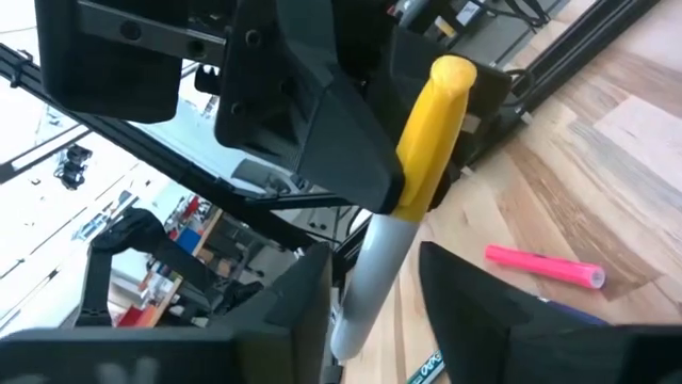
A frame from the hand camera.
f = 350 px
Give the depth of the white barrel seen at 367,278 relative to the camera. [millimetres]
97 mm
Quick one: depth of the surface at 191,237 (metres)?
4.005 m
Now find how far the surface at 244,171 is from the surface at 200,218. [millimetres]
1204 mm
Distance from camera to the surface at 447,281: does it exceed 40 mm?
yes
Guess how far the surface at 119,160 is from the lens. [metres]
4.488 m
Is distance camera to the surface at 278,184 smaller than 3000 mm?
no
